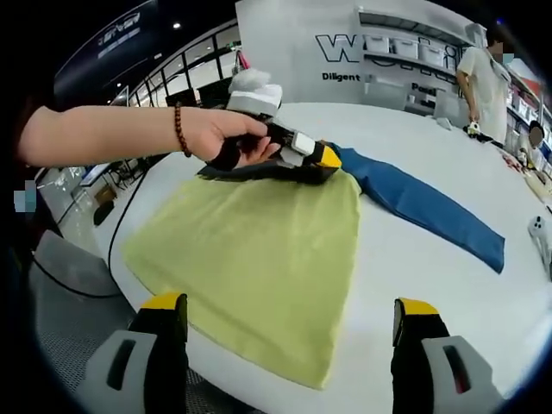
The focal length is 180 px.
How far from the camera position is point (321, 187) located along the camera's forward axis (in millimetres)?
278

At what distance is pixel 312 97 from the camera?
2.251m

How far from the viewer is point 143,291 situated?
0.562 feet

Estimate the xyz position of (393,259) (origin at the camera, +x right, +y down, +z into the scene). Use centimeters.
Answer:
(11.8, 4.7, 17.3)

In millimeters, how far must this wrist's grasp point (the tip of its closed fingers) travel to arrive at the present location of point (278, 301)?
45

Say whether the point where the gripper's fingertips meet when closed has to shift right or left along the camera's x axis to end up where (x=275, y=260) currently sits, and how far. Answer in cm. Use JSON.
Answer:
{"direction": "left", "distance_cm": 2.3}

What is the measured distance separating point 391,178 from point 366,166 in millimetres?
49

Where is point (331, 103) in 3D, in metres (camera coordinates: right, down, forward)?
(0.256, -0.640, 0.873)

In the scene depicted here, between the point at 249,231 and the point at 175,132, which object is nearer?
the point at 175,132

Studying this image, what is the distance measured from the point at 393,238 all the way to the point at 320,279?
0.105 meters

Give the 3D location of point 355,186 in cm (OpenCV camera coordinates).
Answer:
(10.1, -4.3, 25.1)

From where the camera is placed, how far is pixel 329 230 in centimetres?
21.5

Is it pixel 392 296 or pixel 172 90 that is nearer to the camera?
pixel 392 296

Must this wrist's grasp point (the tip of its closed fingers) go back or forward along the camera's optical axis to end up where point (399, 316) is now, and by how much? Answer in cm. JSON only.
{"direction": "back", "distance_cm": 5.1}

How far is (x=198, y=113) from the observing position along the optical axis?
0.164 m

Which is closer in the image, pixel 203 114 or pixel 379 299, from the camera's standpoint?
pixel 379 299

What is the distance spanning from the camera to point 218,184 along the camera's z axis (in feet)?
1.090

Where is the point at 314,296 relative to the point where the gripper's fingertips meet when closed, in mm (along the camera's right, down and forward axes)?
(15, 20, 31)

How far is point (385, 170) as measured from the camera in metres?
0.288

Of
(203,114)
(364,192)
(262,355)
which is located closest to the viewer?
(262,355)

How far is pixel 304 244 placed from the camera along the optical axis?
0.205 meters

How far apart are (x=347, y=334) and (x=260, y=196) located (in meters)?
0.225

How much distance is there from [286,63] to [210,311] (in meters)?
2.907

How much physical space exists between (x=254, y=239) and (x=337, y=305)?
12.5 cm

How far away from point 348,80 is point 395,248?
8.783ft

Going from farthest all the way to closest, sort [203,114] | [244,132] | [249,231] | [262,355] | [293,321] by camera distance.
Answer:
[249,231] > [244,132] > [203,114] > [293,321] > [262,355]

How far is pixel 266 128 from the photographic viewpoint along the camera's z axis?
7.93 inches
